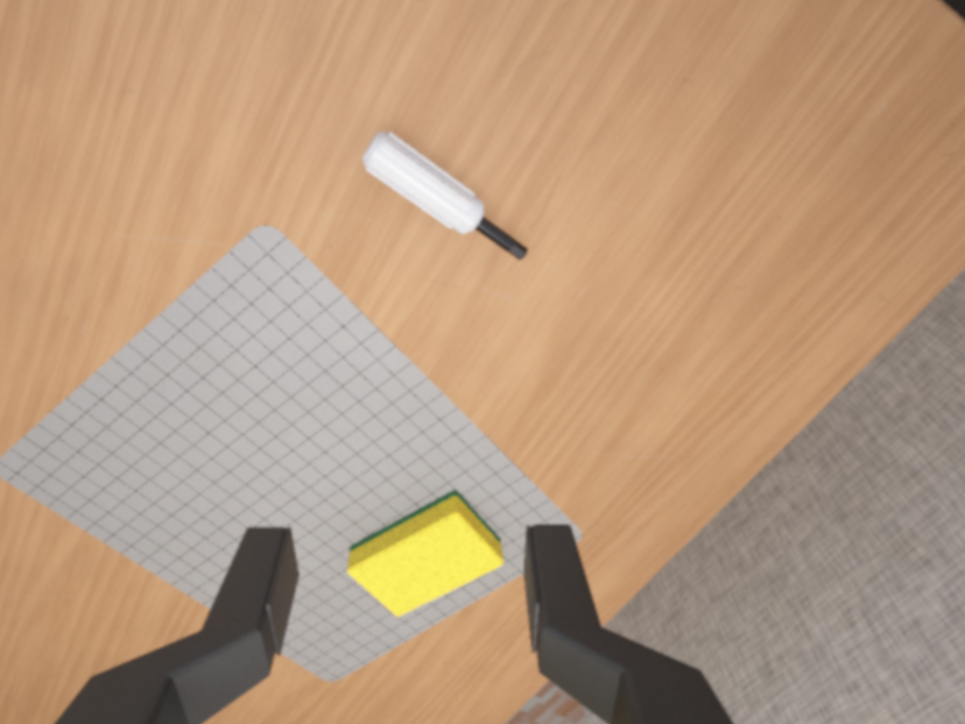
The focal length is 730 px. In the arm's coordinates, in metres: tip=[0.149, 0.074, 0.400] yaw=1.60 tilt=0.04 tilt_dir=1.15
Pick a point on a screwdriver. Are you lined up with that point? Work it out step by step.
Screwdriver: pixel (433, 190)
Where the gripper would land: (415, 140)
Gap right in the picture ≈ 0.009 m
Gap up in the picture ≈ -0.021 m
Picture right, in the arm's axes = (cos(yaw), sin(yaw)) = (cos(1.60), sin(1.60)) = (-0.029, 1.000)
Picture up, in the arm's axes = (-sin(yaw), cos(yaw)) = (-1.000, -0.029)
Move = gap right × picture right + gap up × picture up = 0.009 × (-0.029, 1.000) + (-0.021) × (-1.000, -0.029) = (0.021, 0.010) m
Goal = tip + move = (0.149, 0.074) + (0.021, 0.010) = (0.170, 0.084) m
Length of the move = √(0.021² + 0.010²) = 0.023 m
Lined up (within 0.02 m)? 0.023 ≥ 0.02, so no
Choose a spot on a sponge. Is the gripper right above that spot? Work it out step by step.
Sponge: pixel (426, 554)
Where the gripper would land: (415, 140)
Gap right in the picture ≈ -0.002 m
Gap up in the picture ≈ -0.298 m
Picture right, in the arm's axes = (cos(yaw), sin(yaw)) = (cos(1.60), sin(1.60)) = (-0.029, 1.000)
Picture up, in the arm's axes = (-sin(yaw), cos(yaw)) = (-1.000, -0.029)
Move = gap right × picture right + gap up × picture up = -0.002 × (-0.029, 1.000) + (-0.298) × (-1.000, -0.029) = (0.298, 0.007) m
Goal = tip + move = (0.149, 0.074) + (0.298, 0.007) = (0.447, 0.081) m
Length of the move = √(0.298² + 0.007²) = 0.298 m
Lined up (within 0.02 m)? 0.298 ≥ 0.02, so no
